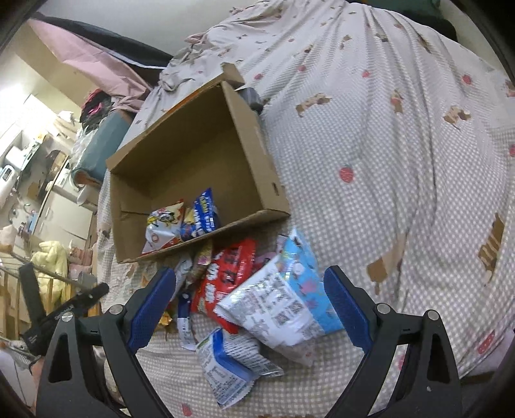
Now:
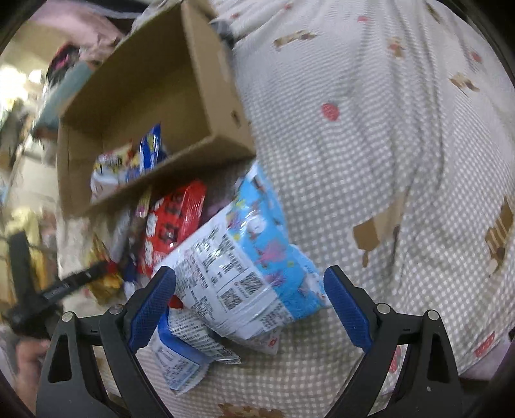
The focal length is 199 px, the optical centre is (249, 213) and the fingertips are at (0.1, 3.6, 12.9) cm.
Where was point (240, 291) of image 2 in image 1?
[288, 313]
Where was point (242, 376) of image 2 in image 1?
[282, 389]
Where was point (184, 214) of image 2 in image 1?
[240, 263]
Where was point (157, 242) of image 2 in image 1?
[219, 284]
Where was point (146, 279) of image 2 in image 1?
[201, 314]
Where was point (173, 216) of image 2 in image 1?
[231, 264]
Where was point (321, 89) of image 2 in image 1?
[338, 154]
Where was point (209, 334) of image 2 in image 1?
[259, 352]
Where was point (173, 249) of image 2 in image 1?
[234, 289]
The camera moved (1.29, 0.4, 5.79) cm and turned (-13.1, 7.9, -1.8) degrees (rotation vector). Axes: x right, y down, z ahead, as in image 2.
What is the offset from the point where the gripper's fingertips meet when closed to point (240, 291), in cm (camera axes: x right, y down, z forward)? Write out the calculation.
In image 1: (288, 313)
Lens distortion: too large to triangulate
Estimated depth ≈ 9.9 cm
Right of the camera ≈ -0.5 cm
Down from the camera ≈ 4.1 cm
From the fingertips = (right, down, depth) - fingertips = (-0.5, 4.1, 9.9) - (0.1, 3.6, 12.9) = (-0.6, 0.5, -3.0) cm
Between the fingers? maybe
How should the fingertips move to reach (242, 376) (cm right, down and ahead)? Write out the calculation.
In image 1: (282, 389)
Lens distortion: too large to triangulate
Estimated depth ≈ 14.4 cm
Right of the camera ≈ -0.7 cm
Down from the camera ≈ 15.8 cm
From the fingertips = (right, down, depth) - fingertips = (-0.7, 15.8, 14.4) - (0.1, 3.6, 12.9) = (-0.8, 12.2, 1.5) cm
Between the fingers? no
